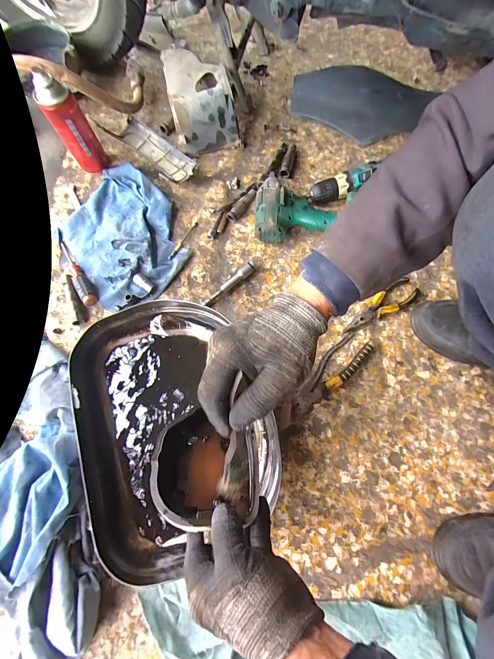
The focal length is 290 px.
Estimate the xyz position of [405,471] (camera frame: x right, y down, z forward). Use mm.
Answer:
(238, 214, 434)

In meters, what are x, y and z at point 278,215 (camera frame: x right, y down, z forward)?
(0.056, -0.204, 0.512)

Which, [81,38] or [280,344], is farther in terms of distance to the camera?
[81,38]

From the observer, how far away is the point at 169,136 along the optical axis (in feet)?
2.130

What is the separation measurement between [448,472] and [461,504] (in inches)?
1.70

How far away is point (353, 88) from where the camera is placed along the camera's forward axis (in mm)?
611

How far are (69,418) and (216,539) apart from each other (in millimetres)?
308

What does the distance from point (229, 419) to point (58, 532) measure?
333 mm

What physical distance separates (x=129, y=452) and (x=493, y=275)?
478 mm

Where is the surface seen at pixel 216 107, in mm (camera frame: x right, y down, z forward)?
(-60, -427, 553)

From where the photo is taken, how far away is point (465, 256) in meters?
0.204

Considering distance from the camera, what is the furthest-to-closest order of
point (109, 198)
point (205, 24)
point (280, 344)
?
point (205, 24)
point (109, 198)
point (280, 344)

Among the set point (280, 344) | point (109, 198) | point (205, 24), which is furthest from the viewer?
point (205, 24)

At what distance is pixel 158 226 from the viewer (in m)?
0.560

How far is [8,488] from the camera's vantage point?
1.325 feet

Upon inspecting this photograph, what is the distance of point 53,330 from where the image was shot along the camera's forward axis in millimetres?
512

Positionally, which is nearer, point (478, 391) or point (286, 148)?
point (478, 391)

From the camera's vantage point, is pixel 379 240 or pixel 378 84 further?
pixel 378 84

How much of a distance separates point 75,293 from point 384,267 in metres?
0.500

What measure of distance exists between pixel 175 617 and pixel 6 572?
0.755 feet

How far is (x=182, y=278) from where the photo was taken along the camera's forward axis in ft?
1.773

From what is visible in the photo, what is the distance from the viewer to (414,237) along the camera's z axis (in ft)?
0.774

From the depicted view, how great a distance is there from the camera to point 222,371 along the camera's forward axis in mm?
217
